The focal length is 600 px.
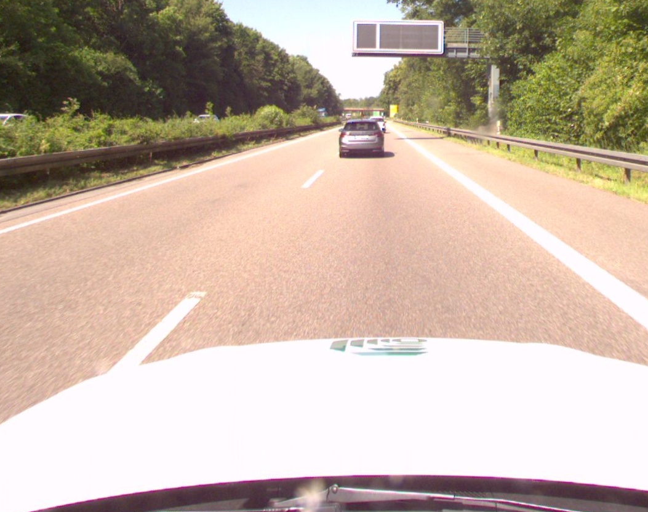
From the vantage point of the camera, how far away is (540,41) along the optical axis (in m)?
25.8

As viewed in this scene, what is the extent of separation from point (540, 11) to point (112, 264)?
24.9m

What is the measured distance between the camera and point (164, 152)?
65.3 feet

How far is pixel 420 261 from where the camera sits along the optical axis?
6361 millimetres

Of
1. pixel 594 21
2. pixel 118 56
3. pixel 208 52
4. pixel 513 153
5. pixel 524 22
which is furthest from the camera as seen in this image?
pixel 208 52

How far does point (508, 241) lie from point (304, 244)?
2423 millimetres

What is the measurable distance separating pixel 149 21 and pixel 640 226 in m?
60.1

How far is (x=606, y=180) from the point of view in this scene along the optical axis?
489 inches

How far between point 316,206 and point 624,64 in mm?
10821

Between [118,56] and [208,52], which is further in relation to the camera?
[208,52]

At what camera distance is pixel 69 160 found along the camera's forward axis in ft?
44.2

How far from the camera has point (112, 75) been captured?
52.4 metres

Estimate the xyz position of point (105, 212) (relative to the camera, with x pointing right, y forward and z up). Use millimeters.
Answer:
(-3475, 10000, 740)

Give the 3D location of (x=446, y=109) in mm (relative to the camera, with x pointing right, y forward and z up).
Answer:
(11378, 52957, 13161)

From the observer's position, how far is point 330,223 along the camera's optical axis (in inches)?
342

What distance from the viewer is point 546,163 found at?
667 inches

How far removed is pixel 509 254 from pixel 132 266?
158 inches

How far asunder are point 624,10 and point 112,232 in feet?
45.1

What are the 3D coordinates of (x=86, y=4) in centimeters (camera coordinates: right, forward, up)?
(-2311, 5605, 2399)

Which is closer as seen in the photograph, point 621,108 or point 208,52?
point 621,108

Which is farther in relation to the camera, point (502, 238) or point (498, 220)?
point (498, 220)

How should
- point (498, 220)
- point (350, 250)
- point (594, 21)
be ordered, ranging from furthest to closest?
point (594, 21)
point (498, 220)
point (350, 250)

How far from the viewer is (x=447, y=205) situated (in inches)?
391
